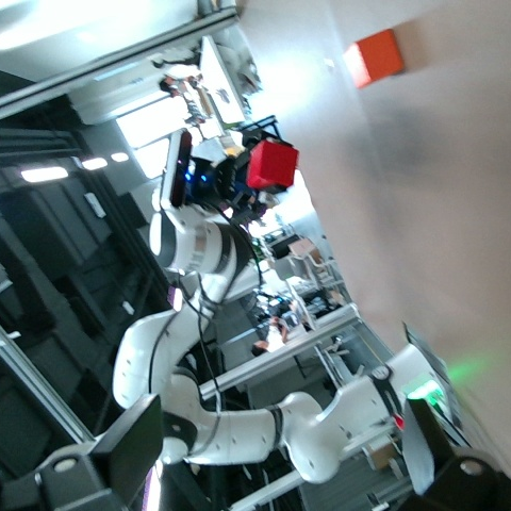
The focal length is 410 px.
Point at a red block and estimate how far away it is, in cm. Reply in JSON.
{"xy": [372, 58], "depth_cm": 50.1}
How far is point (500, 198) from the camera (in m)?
0.446
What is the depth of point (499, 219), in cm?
46.6
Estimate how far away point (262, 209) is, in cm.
63.6
